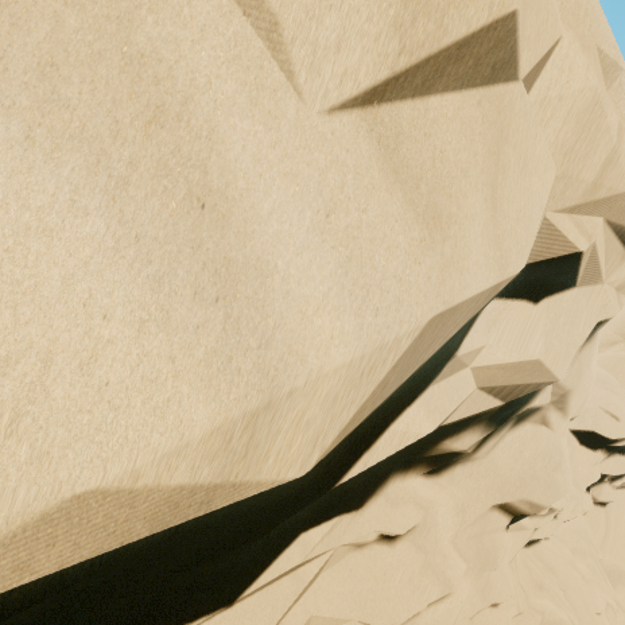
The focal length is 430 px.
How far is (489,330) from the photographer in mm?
4504

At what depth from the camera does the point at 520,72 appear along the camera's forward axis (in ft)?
8.68

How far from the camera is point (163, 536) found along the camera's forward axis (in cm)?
205

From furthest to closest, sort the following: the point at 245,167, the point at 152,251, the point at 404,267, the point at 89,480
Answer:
the point at 404,267 → the point at 245,167 → the point at 152,251 → the point at 89,480

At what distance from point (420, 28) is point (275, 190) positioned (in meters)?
0.99

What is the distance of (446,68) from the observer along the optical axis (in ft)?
6.79

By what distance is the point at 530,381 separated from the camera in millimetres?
4757

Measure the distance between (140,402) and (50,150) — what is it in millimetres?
695

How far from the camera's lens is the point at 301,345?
1.47 meters

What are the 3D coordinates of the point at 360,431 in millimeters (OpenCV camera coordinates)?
(380, 953, 3326)

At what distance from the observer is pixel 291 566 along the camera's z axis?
160 inches

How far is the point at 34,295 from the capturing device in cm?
110

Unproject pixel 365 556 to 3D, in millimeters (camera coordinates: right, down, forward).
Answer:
(690, 3168, 5277)

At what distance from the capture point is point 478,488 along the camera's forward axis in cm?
642

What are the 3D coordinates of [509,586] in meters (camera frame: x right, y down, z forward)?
(4.98, 6.92, 10.17)

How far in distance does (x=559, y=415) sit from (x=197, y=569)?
6.40 metres

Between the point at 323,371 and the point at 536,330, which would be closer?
the point at 323,371

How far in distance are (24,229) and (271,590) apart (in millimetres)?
4142

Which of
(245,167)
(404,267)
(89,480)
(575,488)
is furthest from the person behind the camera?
(575,488)

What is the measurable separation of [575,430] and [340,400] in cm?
1359

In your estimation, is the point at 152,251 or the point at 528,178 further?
the point at 528,178

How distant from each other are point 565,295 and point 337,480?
3316 mm
